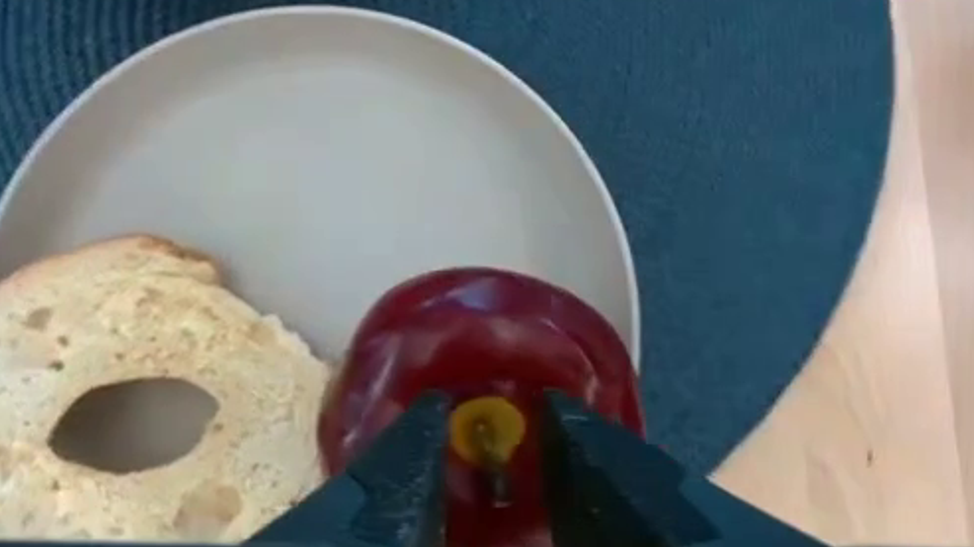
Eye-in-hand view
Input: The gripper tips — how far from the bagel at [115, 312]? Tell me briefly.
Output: The Euclidean distance from the gripper fingertips to the bagel at [115, 312] is 0.113 metres.
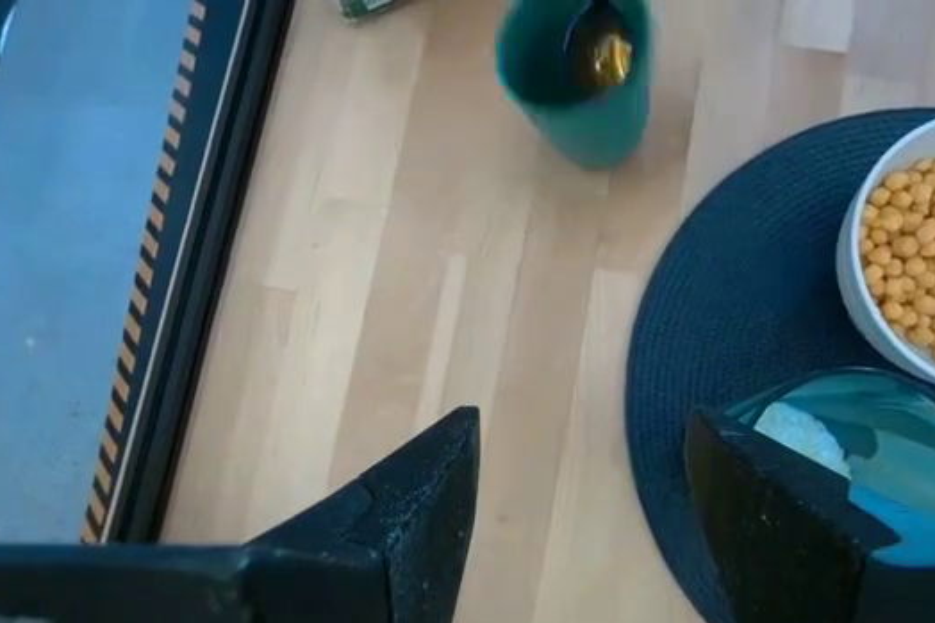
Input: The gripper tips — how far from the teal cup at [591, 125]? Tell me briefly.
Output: The Euclidean distance from the gripper fingertips to the teal cup at [591, 125] is 0.218 metres.
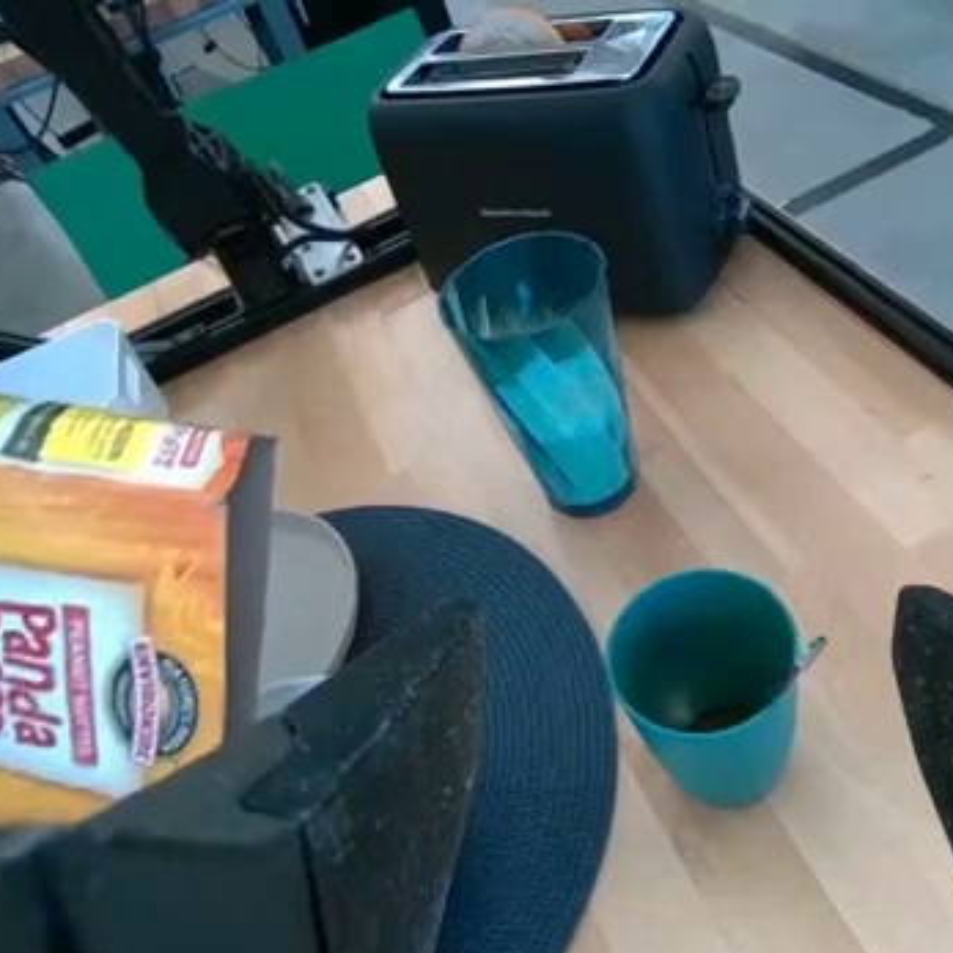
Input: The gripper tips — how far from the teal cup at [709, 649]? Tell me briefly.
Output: The Euclidean distance from the gripper fingertips to the teal cup at [709, 649] is 0.311 metres.
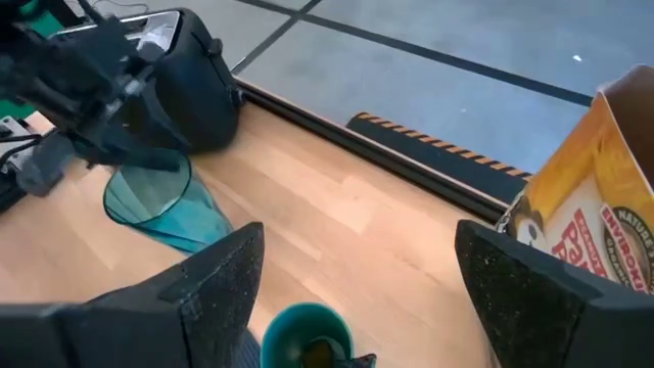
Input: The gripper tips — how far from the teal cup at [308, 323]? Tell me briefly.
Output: The Euclidean distance from the gripper fingertips to the teal cup at [308, 323] is 0.246 metres.
